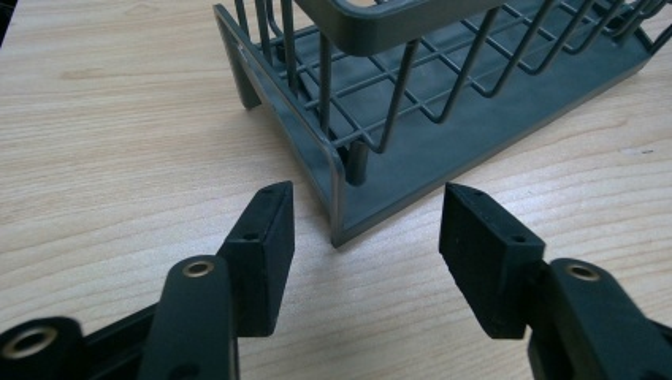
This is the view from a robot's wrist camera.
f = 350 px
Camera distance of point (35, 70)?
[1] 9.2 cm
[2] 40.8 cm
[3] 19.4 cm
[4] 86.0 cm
3
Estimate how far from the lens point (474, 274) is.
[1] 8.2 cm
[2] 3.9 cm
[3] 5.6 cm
1
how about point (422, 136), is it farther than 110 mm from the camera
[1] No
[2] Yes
2
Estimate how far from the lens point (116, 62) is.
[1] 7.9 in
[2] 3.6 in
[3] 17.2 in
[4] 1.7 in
1
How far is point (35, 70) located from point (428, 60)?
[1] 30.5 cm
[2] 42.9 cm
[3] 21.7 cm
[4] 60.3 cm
3
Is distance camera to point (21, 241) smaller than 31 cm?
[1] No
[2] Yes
2
